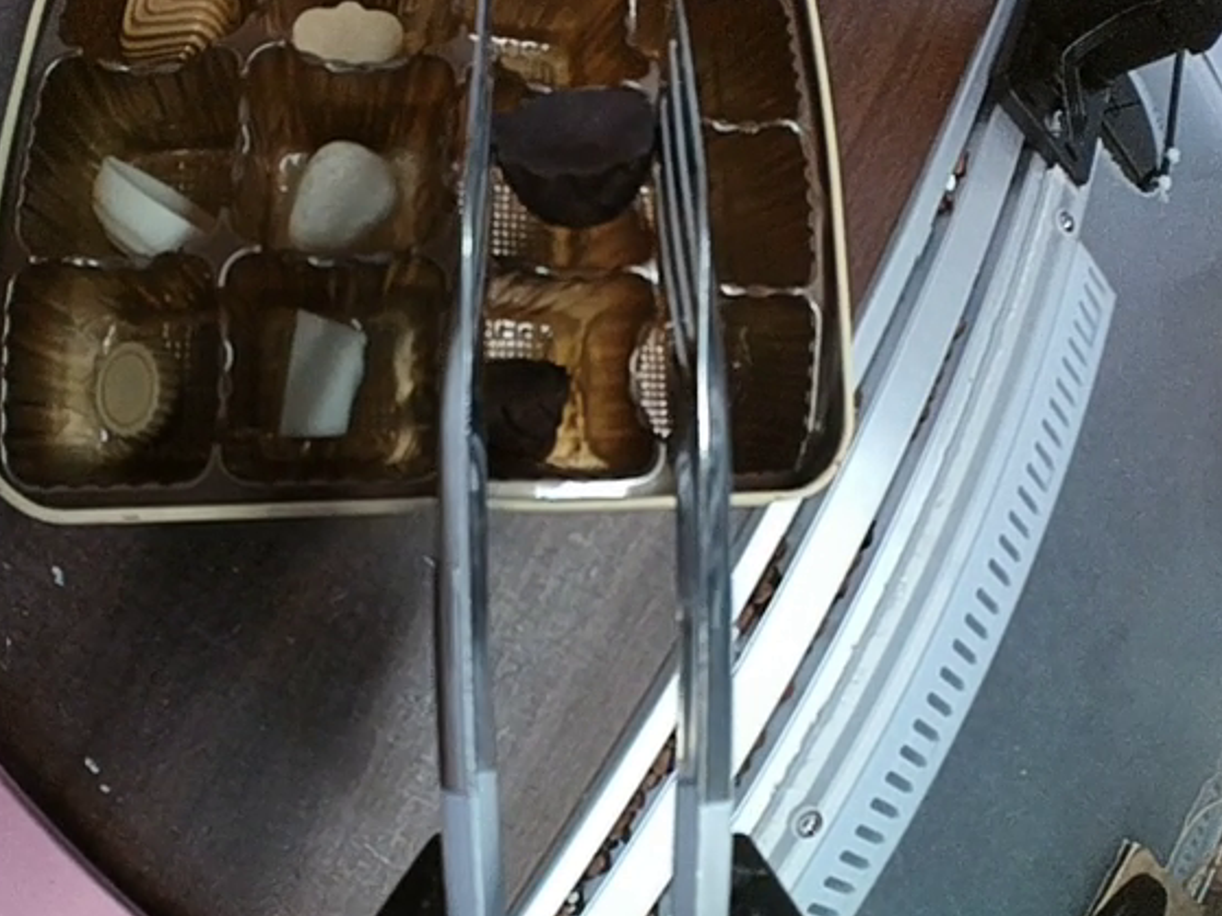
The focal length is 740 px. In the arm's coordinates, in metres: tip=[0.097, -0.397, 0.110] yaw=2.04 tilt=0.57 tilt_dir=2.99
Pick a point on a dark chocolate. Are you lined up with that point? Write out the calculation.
Dark chocolate: pixel (573, 151)
Spot straight below the gripper: (457, 699)
Gap right in the image ≈ 0.001 m
Gap up in the image ≈ 0.106 m
Image right, in the arm's axes = (cos(yaw), sin(yaw)) = (cos(2.04), sin(2.04)) = (-0.452, 0.892)
Image up, in the arm's axes = (-sin(yaw), cos(yaw)) = (-0.892, -0.452)
Move = gap right × image right + gap up × image up = 0.001 × (-0.452, 0.892) + 0.106 × (-0.892, -0.452) = (-0.095, -0.047) m
Target = tip + move = (0.097, -0.397) + (-0.095, -0.047) = (0.002, -0.444) m
Length of the move = √((-0.095)² + (-0.047)²) = 0.106 m
Lined up (within 0.02 m)? 0.106 ≥ 0.02, so no
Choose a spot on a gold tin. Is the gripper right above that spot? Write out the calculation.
Gold tin: pixel (219, 337)
Spot straight below the gripper: (457, 699)
Gap right in the image ≈ -0.057 m
Gap up in the image ≈ 0.085 m
Image right, in the arm's axes = (cos(yaw), sin(yaw)) = (cos(2.04), sin(2.04)) = (-0.452, 0.892)
Image up, in the arm's axes = (-sin(yaw), cos(yaw)) = (-0.892, -0.452)
Move = gap right × image right + gap up × image up = -0.057 × (-0.452, 0.892) + 0.085 × (-0.892, -0.452) = (-0.050, -0.089) m
Target = tip + move = (0.097, -0.397) + (-0.050, -0.089) = (0.047, -0.486) m
Length of the move = √((-0.050)² + (-0.089)²) = 0.102 m
Lined up (within 0.02 m)? 0.102 ≥ 0.02, so no
